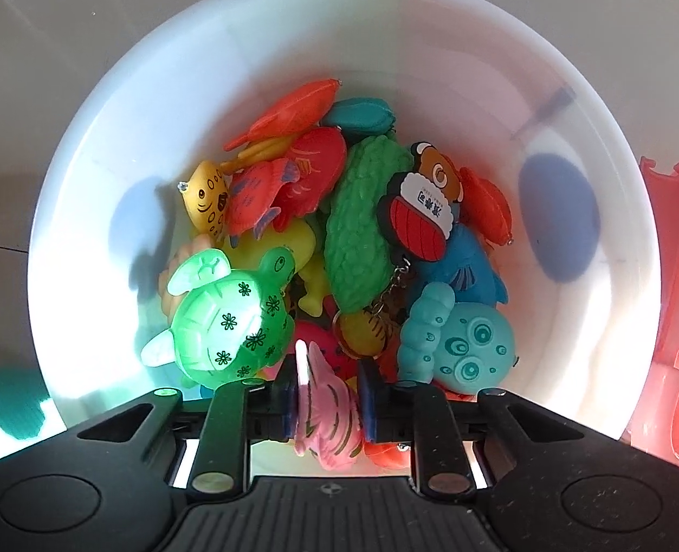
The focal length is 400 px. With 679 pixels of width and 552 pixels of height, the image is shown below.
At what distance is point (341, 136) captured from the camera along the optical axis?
0.525 ft

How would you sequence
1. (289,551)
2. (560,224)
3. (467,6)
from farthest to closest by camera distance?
(560,224)
(467,6)
(289,551)

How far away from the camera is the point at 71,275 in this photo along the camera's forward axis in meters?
0.100

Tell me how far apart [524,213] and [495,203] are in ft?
0.044

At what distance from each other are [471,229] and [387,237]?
0.138 ft

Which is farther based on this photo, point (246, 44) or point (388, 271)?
point (388, 271)

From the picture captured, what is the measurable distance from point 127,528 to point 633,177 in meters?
0.153

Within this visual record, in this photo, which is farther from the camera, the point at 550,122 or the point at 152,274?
the point at 152,274

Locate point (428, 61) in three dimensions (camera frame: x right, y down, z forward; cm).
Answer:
(3.4, -8.0, 13.3)

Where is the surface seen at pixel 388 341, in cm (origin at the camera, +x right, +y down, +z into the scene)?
(2.0, 2.7, 16.3)

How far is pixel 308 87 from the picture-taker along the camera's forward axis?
0.148 m

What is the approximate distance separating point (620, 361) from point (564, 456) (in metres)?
0.058

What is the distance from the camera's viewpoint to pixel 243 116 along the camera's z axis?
5.93 inches

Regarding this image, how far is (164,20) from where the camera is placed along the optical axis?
29.8cm

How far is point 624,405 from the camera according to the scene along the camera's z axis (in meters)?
0.095

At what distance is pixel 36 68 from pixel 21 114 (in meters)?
0.056

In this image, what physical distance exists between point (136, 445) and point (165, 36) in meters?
0.117

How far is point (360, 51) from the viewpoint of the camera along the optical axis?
0.136 meters

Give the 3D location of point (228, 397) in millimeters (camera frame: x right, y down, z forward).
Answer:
(-26, 29, 91)

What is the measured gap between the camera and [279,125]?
0.494 ft

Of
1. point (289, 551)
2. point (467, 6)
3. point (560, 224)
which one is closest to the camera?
point (289, 551)

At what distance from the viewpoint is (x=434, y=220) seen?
0.157 m

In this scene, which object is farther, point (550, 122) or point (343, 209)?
point (343, 209)
